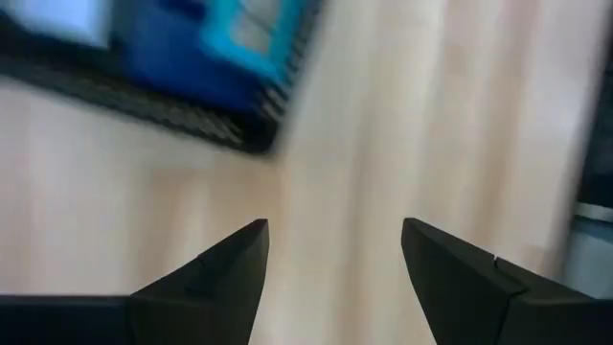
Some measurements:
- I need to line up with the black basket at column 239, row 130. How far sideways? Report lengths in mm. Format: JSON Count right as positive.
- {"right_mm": -44}
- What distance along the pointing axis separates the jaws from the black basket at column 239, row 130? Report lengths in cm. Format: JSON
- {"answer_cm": 5.2}
